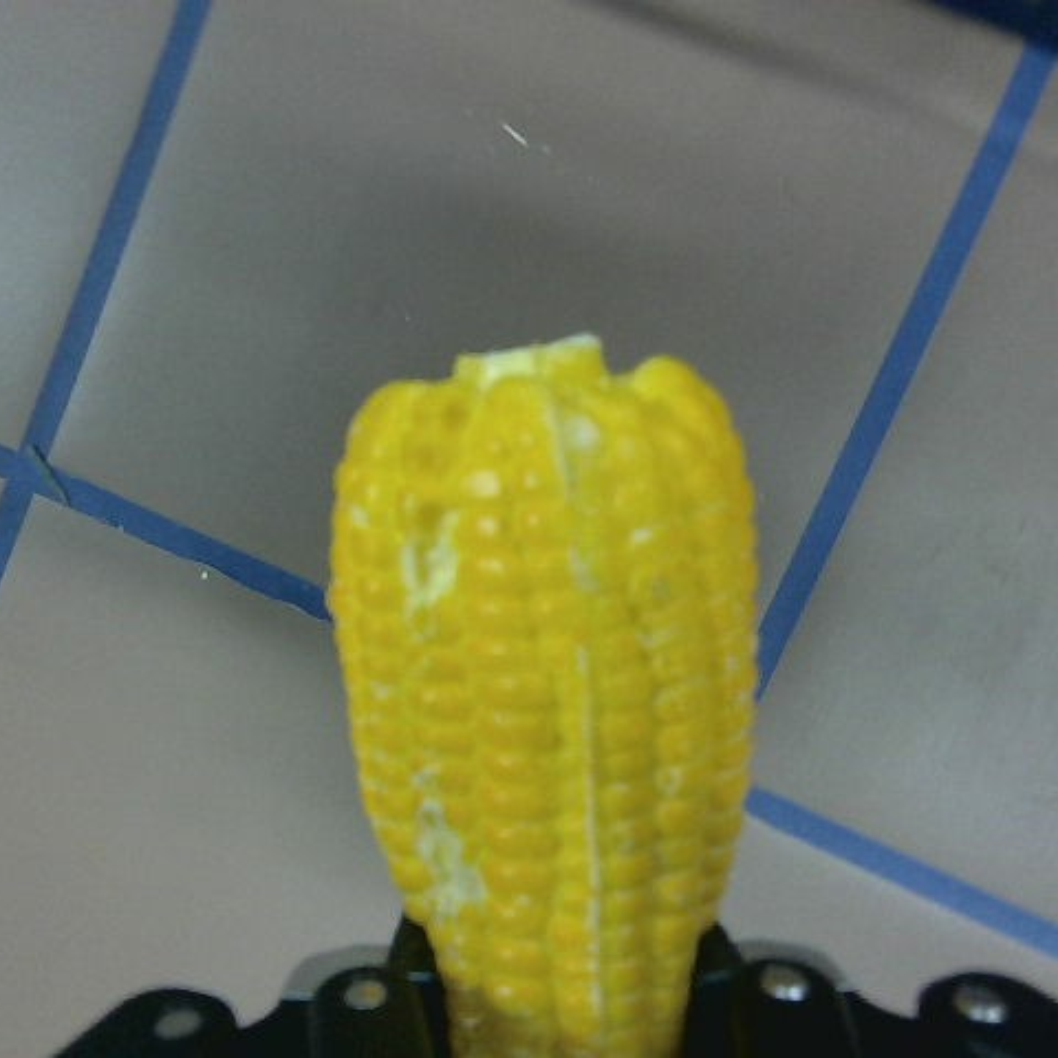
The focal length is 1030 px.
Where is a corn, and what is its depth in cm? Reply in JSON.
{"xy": [543, 567], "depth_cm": 11.6}
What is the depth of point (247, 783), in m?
0.342
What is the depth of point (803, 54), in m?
0.306
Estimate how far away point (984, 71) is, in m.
0.301
